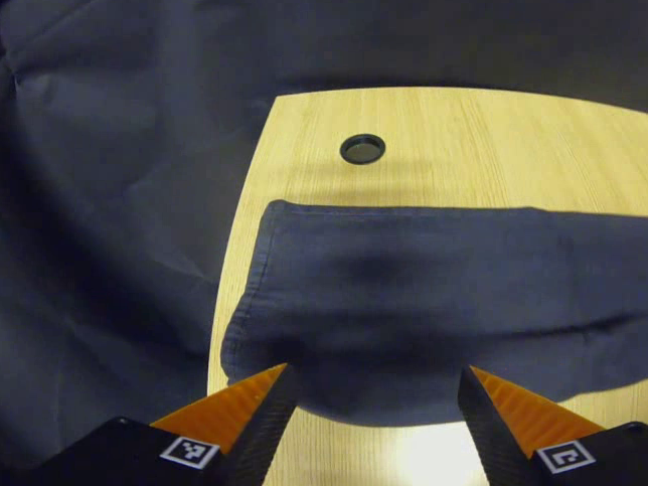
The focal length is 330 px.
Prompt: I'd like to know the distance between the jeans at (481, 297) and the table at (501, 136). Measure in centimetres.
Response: 24.1 cm

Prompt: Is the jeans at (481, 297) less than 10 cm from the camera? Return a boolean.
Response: False

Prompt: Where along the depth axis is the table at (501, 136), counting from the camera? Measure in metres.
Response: 0.335 m

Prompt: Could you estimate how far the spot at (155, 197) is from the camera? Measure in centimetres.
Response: 49.4 cm

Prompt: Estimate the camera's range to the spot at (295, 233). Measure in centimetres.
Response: 30.5 cm

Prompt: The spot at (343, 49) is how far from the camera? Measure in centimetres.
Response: 32.3 cm

